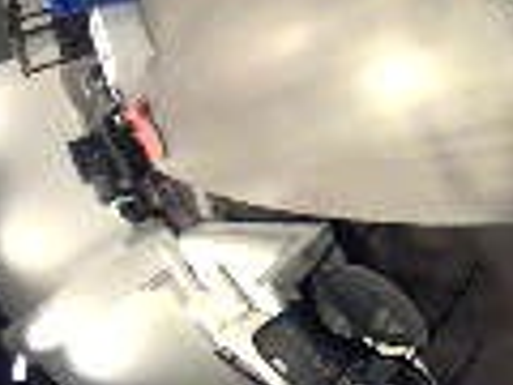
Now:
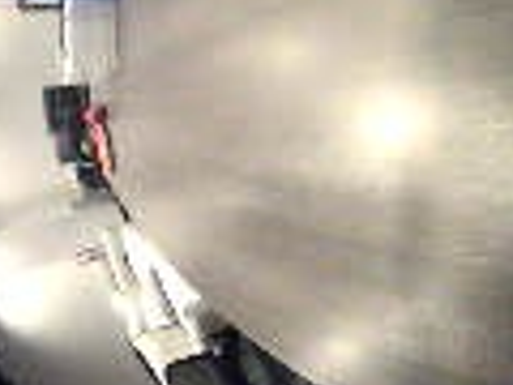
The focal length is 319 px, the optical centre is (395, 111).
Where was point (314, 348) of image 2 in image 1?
[372, 178]
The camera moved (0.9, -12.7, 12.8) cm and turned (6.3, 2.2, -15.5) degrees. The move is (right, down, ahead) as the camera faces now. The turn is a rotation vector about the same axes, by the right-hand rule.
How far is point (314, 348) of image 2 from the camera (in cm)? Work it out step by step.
Same point in image 1: (372, 178)
Lens distortion: too large to triangulate
Depth by eye ≈ 28.3 cm
